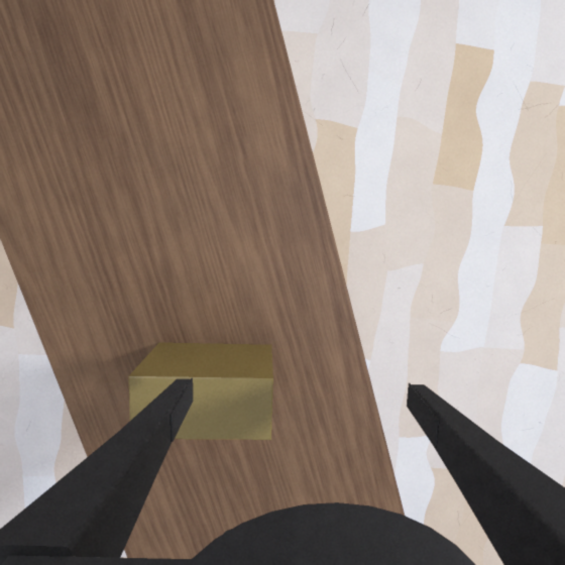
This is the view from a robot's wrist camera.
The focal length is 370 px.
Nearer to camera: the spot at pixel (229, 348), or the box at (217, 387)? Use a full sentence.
Of the spot at pixel (229, 348) and the box at (217, 387), the lower depth value goes to the box at (217, 387).
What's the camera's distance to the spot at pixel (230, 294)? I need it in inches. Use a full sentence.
Seen from the camera, the spot at pixel (230, 294) lies at a depth of 11 inches.
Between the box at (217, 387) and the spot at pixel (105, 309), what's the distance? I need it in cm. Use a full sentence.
The distance of the box at (217, 387) from the spot at pixel (105, 309) is about 12 centimeters.
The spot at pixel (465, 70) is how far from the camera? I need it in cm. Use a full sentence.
The distance between the lens and the spot at pixel (465, 70) is 26 centimeters.
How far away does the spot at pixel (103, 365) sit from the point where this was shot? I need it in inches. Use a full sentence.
From the viewpoint of this photo, the spot at pixel (103, 365) is 11 inches away.
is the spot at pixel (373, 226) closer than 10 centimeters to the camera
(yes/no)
No.
